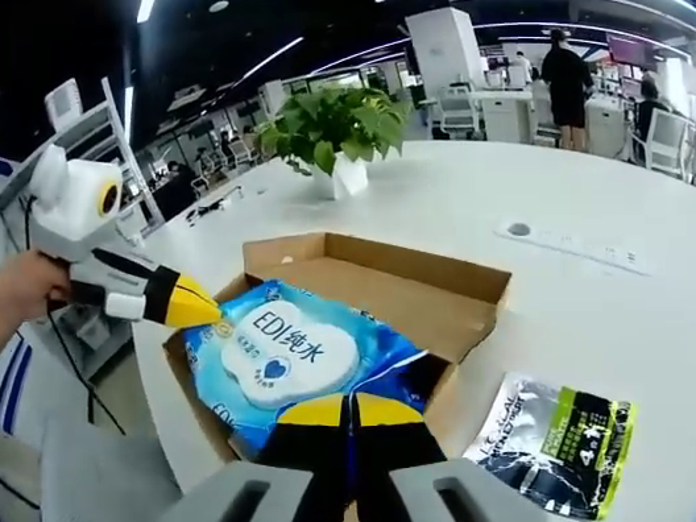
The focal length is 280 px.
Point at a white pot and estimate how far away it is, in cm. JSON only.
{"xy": [347, 179], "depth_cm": 67.9}
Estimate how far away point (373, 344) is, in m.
0.16
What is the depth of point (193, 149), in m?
4.98
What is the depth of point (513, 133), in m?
2.25
